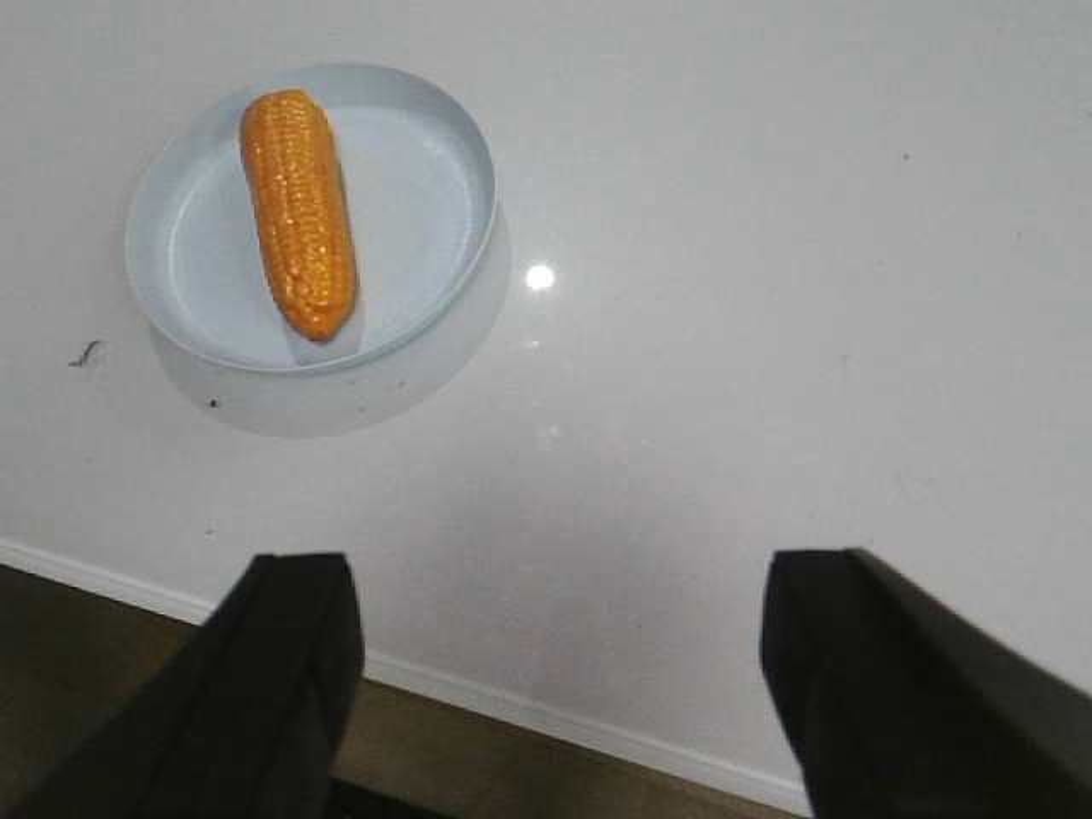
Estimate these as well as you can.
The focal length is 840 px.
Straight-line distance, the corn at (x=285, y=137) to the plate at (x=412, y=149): 0.071 meters.
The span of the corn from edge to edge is 0.043 meters.
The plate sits 0.447 meters from the camera.
